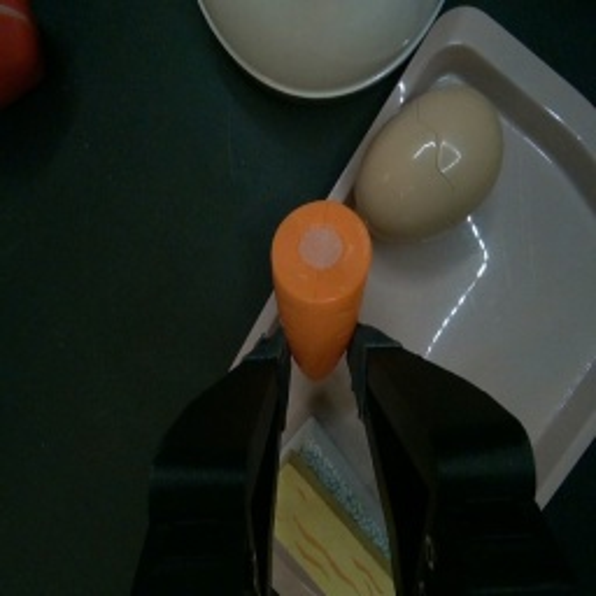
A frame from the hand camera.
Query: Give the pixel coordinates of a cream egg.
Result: (431, 159)
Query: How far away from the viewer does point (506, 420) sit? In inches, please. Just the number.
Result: 3.0
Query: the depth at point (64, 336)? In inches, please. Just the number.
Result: 6.8
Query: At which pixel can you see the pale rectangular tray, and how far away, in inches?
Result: (501, 280), 6.2 inches
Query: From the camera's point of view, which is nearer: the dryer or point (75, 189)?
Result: No dryer in this image.
